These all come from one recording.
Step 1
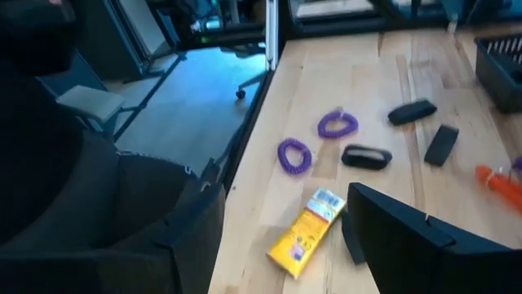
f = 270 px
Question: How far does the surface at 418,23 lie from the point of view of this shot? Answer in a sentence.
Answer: The distance from the camera to the surface at 418,23 is 492 millimeters.

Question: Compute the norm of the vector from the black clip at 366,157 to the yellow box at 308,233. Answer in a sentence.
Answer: Measured point to point, the black clip at 366,157 and the yellow box at 308,233 are 118 millimeters apart.

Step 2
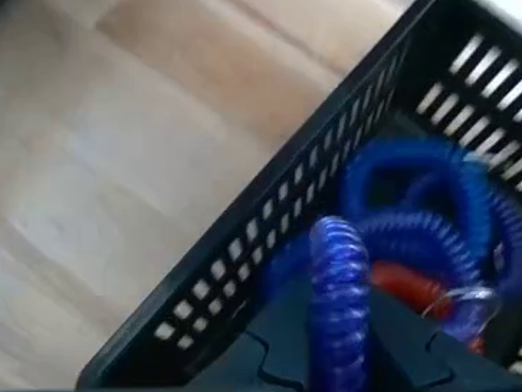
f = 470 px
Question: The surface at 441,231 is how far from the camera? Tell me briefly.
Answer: The depth at the surface at 441,231 is 144 millimeters.

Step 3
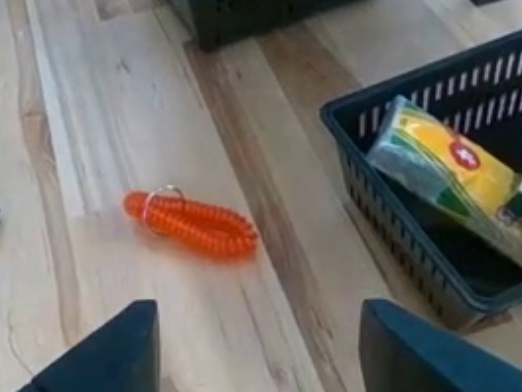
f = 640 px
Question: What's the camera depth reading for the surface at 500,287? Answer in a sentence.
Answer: The surface at 500,287 has a depth from the camera of 285 millimeters.

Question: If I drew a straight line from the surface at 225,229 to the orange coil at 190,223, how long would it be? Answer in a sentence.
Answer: Measured point to point, the surface at 225,229 and the orange coil at 190,223 are 17 millimeters apart.

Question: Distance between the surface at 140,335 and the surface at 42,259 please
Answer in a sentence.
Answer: Taking depth into account, the surface at 140,335 and the surface at 42,259 are 229 millimeters apart.

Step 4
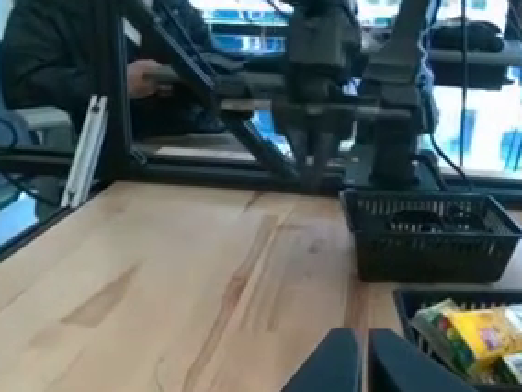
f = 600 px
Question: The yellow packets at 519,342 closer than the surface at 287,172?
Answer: Yes.

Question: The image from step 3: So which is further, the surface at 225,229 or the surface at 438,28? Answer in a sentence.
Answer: Of the surface at 225,229 and the surface at 438,28, the more remote from the camera is the surface at 438,28.

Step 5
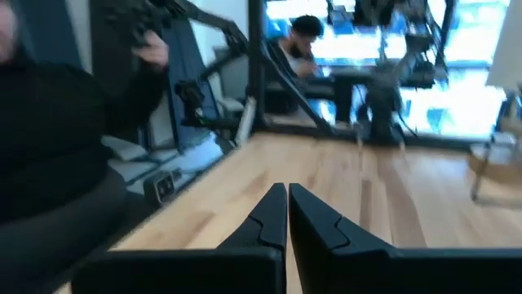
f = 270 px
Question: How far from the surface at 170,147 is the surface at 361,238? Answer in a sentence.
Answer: The estimated distance from the surface at 170,147 to the surface at 361,238 is 3251 millimeters.

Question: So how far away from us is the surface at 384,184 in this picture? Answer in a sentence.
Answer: The distance from the camera to the surface at 384,184 is 513 millimeters.

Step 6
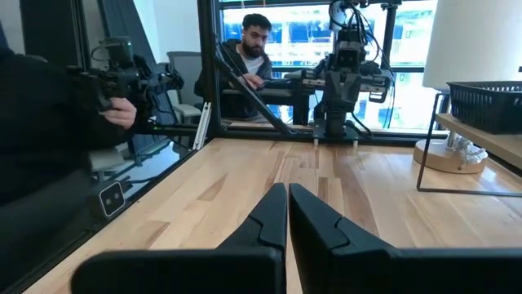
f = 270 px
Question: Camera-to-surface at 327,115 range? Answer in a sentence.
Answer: Looking through the camera, the surface at 327,115 is about 748 millimeters away.

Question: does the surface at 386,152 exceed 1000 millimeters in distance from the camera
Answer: No.

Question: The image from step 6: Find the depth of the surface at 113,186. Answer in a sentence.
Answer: The surface at 113,186 appears at a camera distance of 413 millimeters.

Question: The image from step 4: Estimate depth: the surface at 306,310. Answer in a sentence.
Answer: The distance from the camera to the surface at 306,310 is 475 millimeters.

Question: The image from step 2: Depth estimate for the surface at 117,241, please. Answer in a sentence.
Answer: The distance between the lens and the surface at 117,241 is 167 millimeters.

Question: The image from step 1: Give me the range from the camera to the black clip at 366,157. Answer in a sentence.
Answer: The camera sees the black clip at 366,157 at a depth of 316 millimeters.

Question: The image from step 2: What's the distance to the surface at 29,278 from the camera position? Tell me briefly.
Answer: The depth at the surface at 29,278 is 161 millimeters.

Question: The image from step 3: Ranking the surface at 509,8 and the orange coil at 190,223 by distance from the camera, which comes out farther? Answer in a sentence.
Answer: For the surface at 509,8 versus the orange coil at 190,223, the deeper object is the surface at 509,8.

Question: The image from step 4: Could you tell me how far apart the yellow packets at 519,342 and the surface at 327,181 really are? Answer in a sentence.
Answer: distance from the yellow packets at 519,342 to the surface at 327,181 is roughly 434 millimeters

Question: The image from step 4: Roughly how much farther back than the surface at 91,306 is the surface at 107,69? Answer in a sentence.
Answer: Compared with the surface at 91,306, the surface at 107,69 is farther from the lens by 283 millimeters.

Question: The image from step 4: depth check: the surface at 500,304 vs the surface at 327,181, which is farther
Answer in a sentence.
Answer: Checking the surface at 500,304 against the surface at 327,181, the farther from the camera turns out to be the surface at 327,181.

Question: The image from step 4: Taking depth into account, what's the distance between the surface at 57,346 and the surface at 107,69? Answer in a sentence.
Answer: In the real scene, the surface at 57,346 and the surface at 107,69 are separated by 428 millimeters, point to point.

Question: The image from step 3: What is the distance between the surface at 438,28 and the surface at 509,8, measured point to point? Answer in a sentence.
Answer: The estimated distance from the surface at 509,8 to the surface at 438,28 is 50 millimeters.

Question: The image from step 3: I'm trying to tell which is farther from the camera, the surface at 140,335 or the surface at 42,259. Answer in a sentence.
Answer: Comparing how far the surface at 140,335 and the surface at 42,259 are from the camera, the farther is the surface at 42,259.

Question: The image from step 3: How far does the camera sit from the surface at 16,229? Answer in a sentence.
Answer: The distance from the camera to the surface at 16,229 comes out to 309 millimeters.

